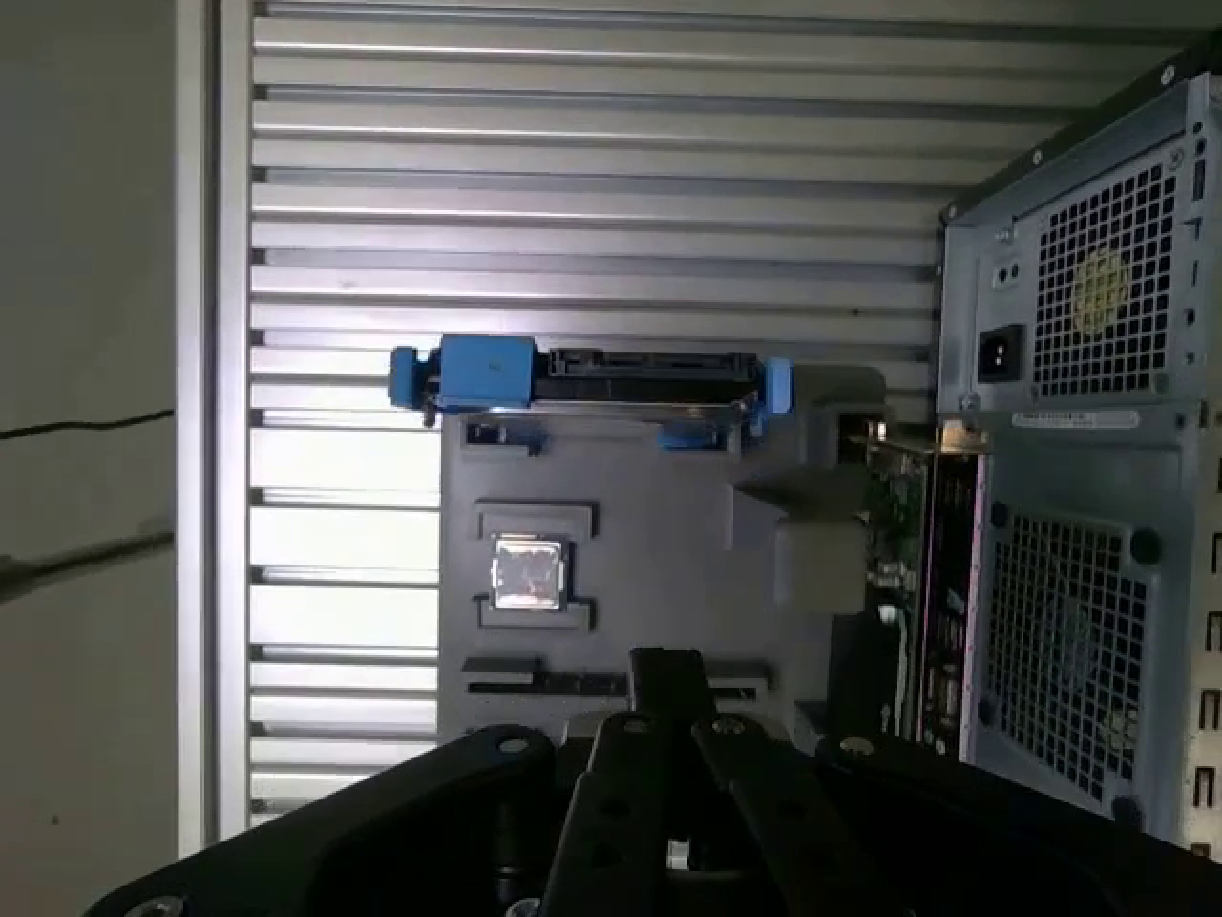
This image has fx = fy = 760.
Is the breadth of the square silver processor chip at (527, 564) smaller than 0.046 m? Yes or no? yes
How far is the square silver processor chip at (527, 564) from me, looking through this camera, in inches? Looks like 14.0 in.
